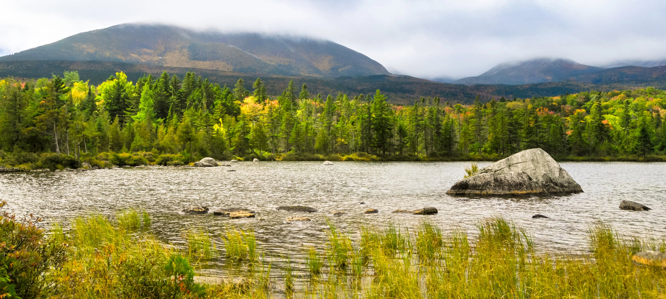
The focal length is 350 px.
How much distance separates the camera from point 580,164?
227 feet

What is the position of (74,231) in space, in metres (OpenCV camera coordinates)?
(-9.09, 2.89, 12.29)

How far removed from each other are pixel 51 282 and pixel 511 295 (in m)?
7.34

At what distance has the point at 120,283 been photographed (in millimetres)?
4770

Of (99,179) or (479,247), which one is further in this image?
(99,179)

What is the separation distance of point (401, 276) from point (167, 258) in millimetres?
4502

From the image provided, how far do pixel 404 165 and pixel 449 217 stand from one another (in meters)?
51.9

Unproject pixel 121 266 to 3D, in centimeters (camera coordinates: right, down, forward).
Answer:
(-303, 167, 500)

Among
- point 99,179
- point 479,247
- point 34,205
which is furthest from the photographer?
point 99,179

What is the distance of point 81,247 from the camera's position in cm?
913

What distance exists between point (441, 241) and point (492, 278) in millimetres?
3643

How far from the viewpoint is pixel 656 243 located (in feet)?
34.1

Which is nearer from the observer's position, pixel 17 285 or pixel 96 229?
pixel 17 285

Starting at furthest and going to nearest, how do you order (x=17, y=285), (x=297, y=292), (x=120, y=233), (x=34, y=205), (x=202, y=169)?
1. (x=202, y=169)
2. (x=34, y=205)
3. (x=120, y=233)
4. (x=297, y=292)
5. (x=17, y=285)

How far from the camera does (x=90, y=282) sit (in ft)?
17.7

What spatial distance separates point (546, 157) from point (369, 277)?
22140 mm

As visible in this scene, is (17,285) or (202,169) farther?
(202,169)

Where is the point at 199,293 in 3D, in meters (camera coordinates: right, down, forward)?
(-1.84, 1.98, 4.82)

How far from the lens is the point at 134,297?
4602 mm

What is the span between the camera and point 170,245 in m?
8.07

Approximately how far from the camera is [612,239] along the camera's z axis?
9.77 metres

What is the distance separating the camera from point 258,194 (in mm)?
24984

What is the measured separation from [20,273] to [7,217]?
202 cm
